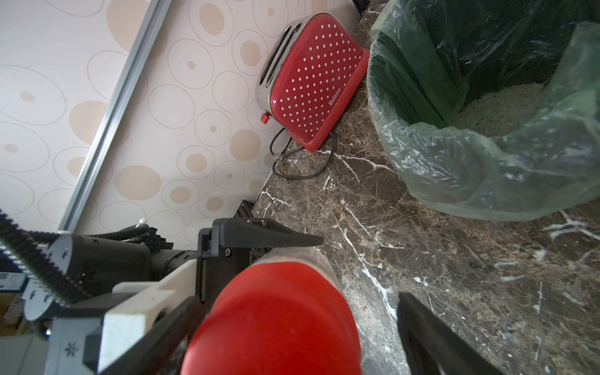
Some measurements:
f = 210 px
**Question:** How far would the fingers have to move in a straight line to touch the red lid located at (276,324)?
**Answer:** 0.025 metres.

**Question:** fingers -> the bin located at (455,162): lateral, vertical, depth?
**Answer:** Right by 0.104 metres, then up by 0.038 metres, then forward by 0.071 metres.

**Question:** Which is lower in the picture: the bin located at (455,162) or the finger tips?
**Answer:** The finger tips.

